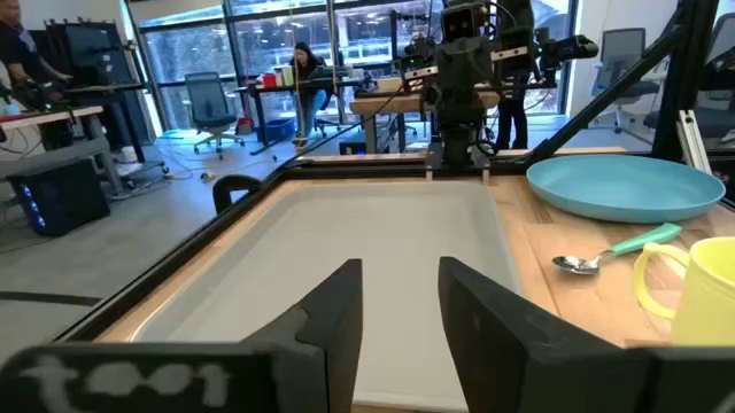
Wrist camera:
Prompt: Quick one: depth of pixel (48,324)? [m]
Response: 1.840 meters.

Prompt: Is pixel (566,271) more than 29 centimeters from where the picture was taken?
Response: Yes.

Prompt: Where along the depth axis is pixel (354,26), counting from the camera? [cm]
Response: 424.4 centimeters.

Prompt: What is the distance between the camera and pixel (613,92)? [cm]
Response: 63.8 centimeters.

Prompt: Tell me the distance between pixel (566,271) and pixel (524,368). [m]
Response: 0.395 meters.

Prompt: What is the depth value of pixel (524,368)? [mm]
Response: 61 millimeters.

